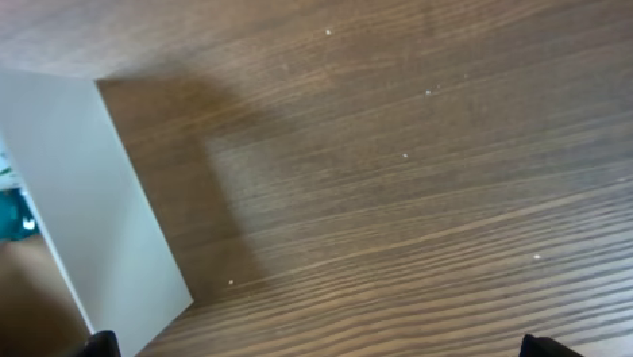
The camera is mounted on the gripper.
How far is pixel [138, 296] from me, looking through this camera, in metres? Number only. -> 0.285
how far away is pixel [147, 29] from the camera in this shot
Report lengths in metres. Number only. -> 0.320
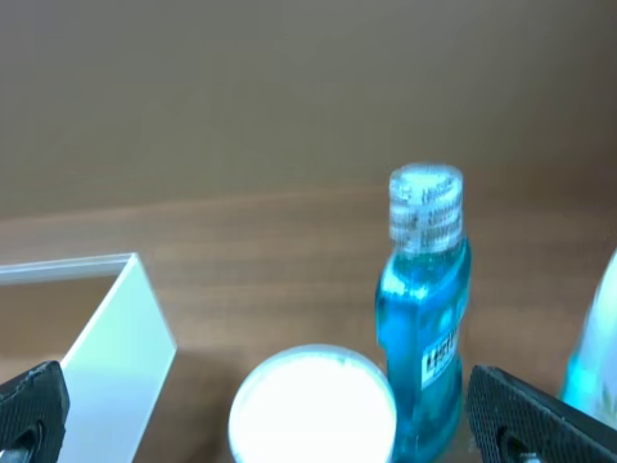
How far is pixel [211, 113] from me, looking through this camera, in metres? Number only. -> 0.579
how far away is pixel [437, 144] from the camera in this shot
Report lengths in metres. Number only. -> 0.582
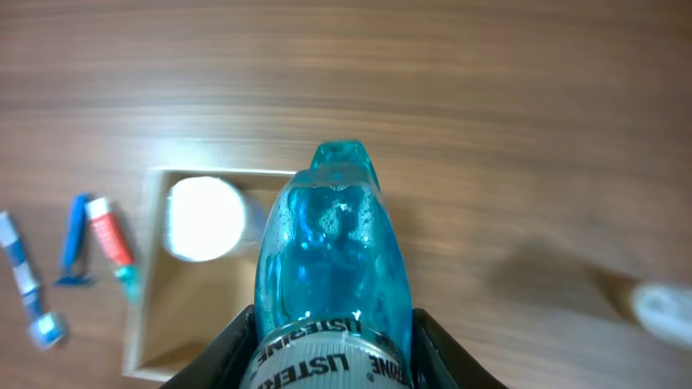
How far is pixel [448, 306] from me, looking through this camera, in metres? Number only. -> 0.369
how far away is pixel [242, 347] from the camera in this shot
Report lengths in metres. Number only. -> 0.069
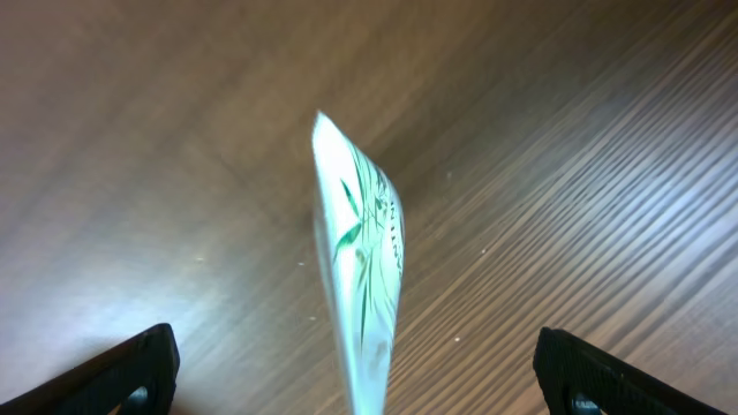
How far is pixel [89, 44] from me, looking through this camera, in metres? Number only. -> 0.270
how far away is pixel [223, 83] from the camera in this shot
Report lengths in metres. Number only. -> 0.272
